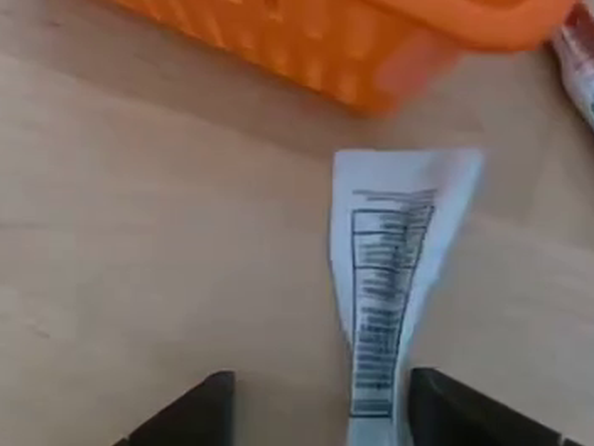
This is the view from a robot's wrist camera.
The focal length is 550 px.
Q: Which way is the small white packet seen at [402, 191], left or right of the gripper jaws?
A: Right
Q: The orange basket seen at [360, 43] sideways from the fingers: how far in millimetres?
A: Right: 4 millimeters
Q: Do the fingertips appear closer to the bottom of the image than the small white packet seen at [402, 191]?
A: Yes
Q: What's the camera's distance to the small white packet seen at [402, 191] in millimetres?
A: About 113 millimeters
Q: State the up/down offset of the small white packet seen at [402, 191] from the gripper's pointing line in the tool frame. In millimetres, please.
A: Up: 36 millimeters
